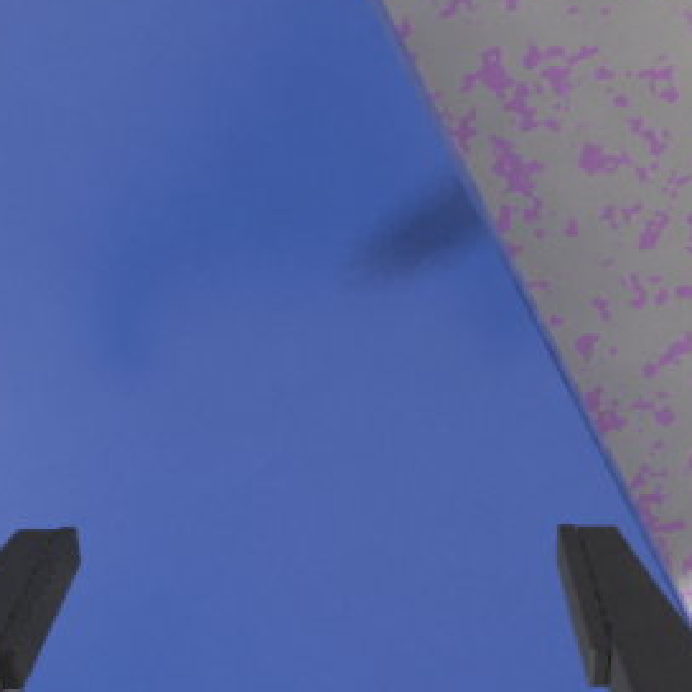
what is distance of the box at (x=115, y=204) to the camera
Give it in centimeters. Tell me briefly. The depth is 14.1 cm.
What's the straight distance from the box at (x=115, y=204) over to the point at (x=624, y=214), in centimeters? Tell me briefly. About 11.4 cm.
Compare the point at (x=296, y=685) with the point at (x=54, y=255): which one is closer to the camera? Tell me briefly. I'd say the point at (x=54, y=255).
